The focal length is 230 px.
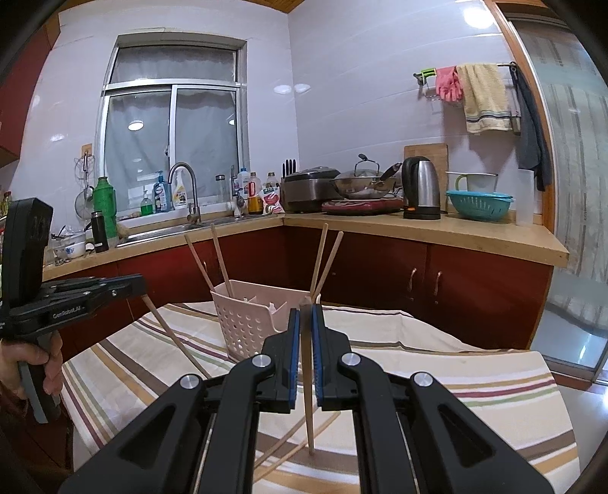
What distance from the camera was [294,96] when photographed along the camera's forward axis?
5.479 ft

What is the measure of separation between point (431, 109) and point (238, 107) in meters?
1.410

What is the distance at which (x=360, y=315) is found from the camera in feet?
1.861

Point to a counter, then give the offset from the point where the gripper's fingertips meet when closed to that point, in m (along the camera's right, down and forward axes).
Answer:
(437,232), offset (0.353, -0.101, 0.421)

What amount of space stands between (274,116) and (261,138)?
241 millimetres

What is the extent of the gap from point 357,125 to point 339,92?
0.321 metres

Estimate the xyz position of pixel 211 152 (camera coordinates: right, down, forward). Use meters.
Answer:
(-0.704, -0.785, 1.533)

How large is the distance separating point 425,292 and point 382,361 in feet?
1.132

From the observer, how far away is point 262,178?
1463 millimetres

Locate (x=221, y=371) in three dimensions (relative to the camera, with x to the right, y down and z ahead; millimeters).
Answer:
(-154, 212, 373)

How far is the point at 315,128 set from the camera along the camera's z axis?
159.0 centimetres

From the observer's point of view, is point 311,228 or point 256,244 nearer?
point 311,228

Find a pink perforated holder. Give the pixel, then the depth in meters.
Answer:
(247, 331), 0.352 meters

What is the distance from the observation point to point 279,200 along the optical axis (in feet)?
4.500

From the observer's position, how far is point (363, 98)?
119.4cm

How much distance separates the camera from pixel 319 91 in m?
1.455

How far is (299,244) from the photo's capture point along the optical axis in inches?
42.07

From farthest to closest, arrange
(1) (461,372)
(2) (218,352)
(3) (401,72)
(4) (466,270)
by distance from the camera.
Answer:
(3) (401,72), (4) (466,270), (2) (218,352), (1) (461,372)

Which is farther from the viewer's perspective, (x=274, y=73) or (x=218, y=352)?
(x=274, y=73)

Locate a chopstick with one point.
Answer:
(309, 410)
